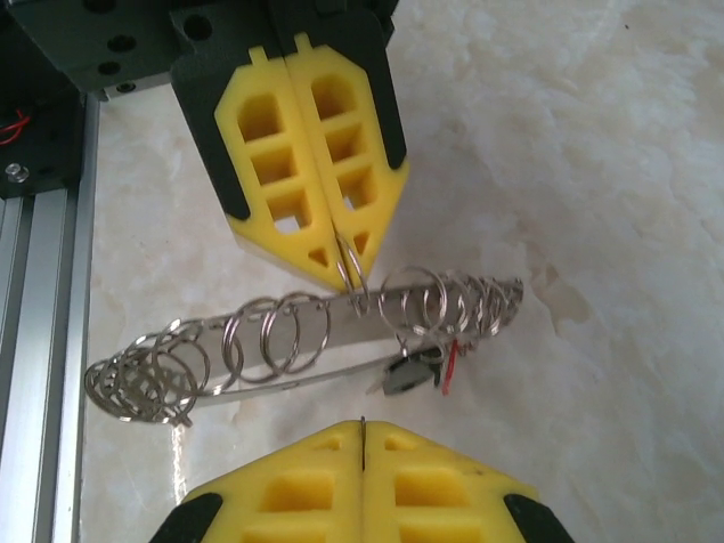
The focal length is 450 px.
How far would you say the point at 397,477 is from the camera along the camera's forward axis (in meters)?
0.069

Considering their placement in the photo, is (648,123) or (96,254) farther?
(648,123)

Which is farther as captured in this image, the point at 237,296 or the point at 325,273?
the point at 237,296

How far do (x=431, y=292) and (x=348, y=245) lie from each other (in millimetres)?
31

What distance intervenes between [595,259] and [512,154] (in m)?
0.095

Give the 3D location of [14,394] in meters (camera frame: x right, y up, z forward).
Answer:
(-0.193, -0.068, 0.245)

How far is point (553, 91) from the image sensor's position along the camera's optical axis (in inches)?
13.82

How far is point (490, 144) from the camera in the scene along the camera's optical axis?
32.6cm

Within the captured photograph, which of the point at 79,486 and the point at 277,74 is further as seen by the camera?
the point at 79,486

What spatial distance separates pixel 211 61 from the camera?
0.103 meters

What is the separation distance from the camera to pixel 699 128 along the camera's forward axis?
0.330m

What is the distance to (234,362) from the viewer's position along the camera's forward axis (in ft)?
0.382

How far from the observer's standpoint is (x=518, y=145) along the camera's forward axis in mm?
325

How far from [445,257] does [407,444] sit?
21.1 cm

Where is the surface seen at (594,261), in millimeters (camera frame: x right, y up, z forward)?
(146, 6, 279)

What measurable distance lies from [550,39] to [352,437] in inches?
16.14

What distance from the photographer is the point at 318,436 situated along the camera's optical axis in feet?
0.271

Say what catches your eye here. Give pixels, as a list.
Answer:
- keyring (283, 340)
